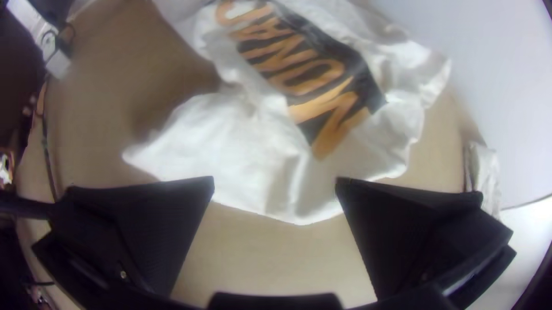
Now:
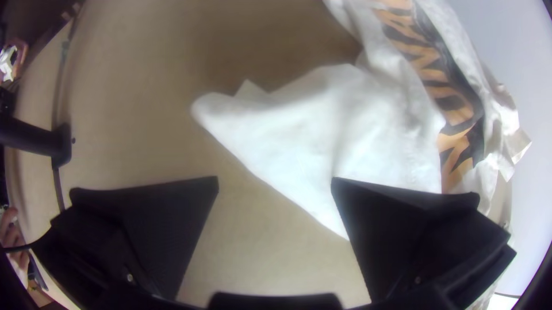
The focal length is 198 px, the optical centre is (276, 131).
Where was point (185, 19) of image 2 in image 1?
[112, 101]
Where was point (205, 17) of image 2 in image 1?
[123, 95]
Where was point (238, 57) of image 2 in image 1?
[146, 116]
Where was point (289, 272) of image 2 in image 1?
[217, 244]
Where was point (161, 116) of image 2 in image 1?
[116, 168]
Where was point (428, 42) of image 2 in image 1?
[294, 30]
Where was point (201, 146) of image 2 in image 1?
[141, 177]
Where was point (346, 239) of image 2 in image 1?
[247, 210]
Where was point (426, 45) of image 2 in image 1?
[292, 33]
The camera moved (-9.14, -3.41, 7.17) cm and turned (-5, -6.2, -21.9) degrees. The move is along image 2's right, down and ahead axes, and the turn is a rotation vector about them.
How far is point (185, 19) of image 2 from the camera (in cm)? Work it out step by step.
In image 1: (112, 101)
Lens distortion: too large to triangulate
Depth ≈ 16.4 cm
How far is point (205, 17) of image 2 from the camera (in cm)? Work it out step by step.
In image 1: (123, 95)
Lens distortion: too large to triangulate
Depth ≈ 16.6 cm
